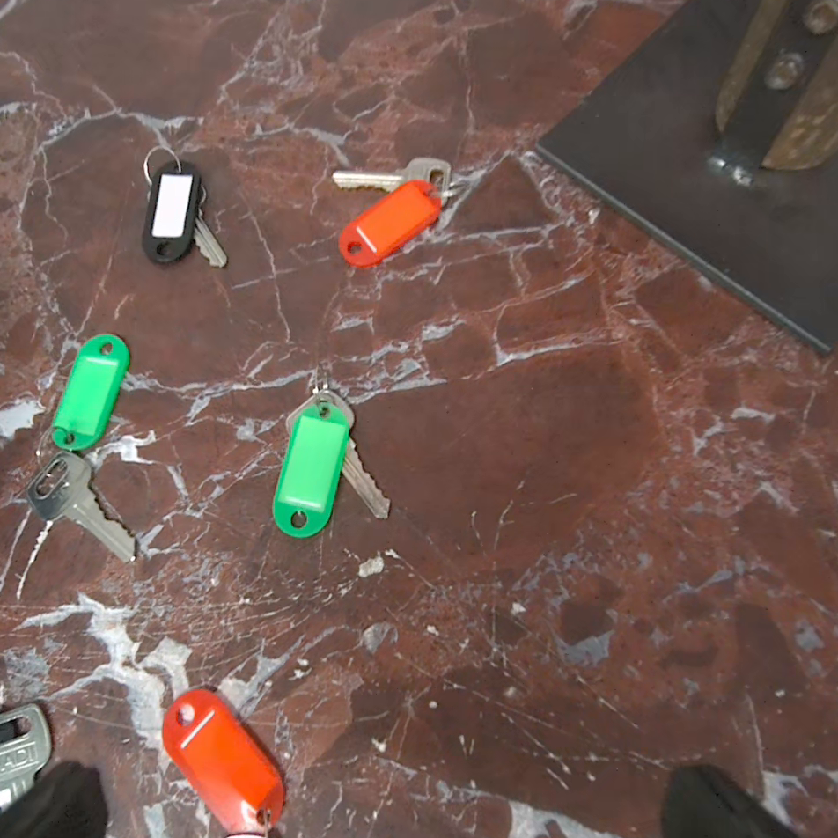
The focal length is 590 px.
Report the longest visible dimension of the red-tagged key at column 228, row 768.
Roughly 49 millimeters at its longest.
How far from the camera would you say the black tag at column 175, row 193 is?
267 millimeters from the camera.
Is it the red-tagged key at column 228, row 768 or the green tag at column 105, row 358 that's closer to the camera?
The red-tagged key is closer to the camera.
